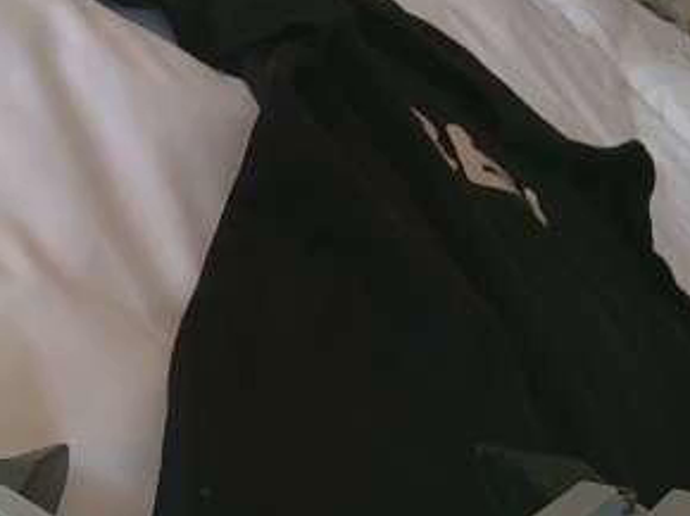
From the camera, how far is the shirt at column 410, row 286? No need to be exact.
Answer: 34 cm
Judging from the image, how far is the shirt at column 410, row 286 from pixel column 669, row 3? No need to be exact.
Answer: 242 cm
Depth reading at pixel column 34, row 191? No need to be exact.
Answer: 26 cm
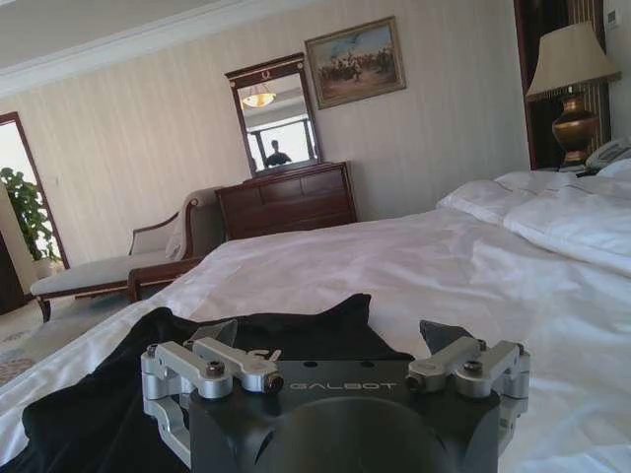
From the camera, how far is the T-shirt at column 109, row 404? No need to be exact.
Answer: 57 cm
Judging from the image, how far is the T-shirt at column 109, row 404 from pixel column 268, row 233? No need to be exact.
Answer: 283 cm
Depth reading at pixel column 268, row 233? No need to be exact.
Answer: 338 cm
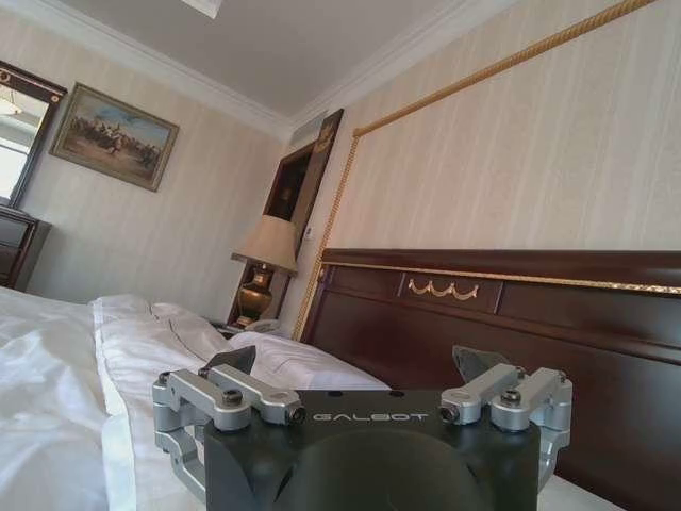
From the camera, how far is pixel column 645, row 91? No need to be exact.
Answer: 110 cm
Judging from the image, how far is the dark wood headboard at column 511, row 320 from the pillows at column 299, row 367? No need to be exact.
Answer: 68 cm
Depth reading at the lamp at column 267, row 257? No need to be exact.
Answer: 253 cm
